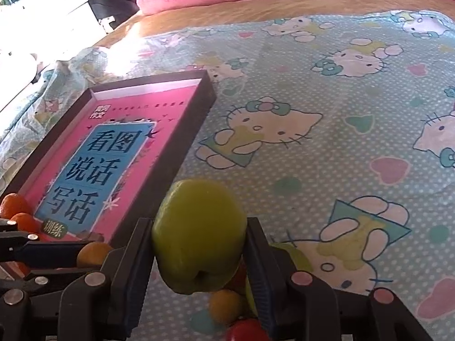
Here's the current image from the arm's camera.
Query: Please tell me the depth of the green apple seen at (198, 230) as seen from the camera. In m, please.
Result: 0.100 m
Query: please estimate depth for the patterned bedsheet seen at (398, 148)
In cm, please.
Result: 20.2 cm
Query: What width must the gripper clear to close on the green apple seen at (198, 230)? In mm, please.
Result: 36 mm
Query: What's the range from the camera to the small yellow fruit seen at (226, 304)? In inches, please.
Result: 6.2 in
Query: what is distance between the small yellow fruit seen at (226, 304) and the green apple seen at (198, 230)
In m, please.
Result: 0.091 m
